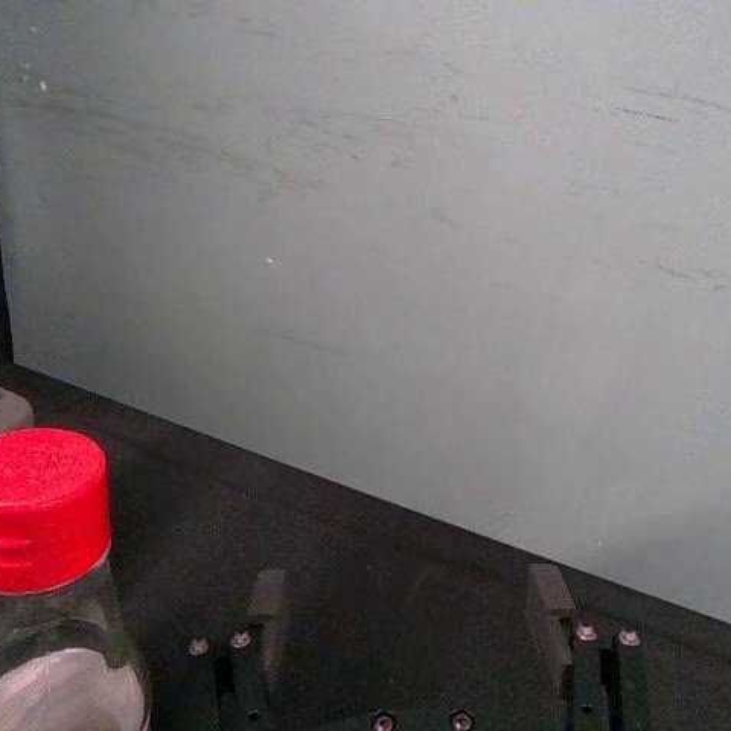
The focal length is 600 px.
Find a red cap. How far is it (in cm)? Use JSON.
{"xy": [29, 509], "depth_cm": 11.3}
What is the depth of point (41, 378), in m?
0.488
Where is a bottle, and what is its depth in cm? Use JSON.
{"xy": [51, 661], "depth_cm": 13.5}
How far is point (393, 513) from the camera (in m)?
0.400
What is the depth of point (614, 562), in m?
0.715
